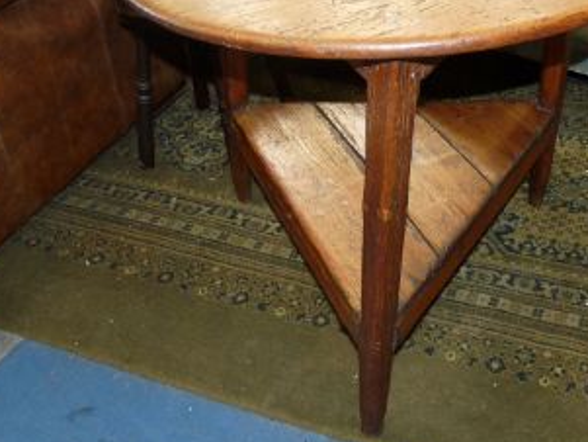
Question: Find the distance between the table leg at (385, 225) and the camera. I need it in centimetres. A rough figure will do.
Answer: 125 centimetres.

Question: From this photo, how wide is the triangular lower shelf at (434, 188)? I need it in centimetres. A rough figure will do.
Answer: 39 centimetres.

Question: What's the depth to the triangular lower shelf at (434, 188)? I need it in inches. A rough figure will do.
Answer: 59 inches.

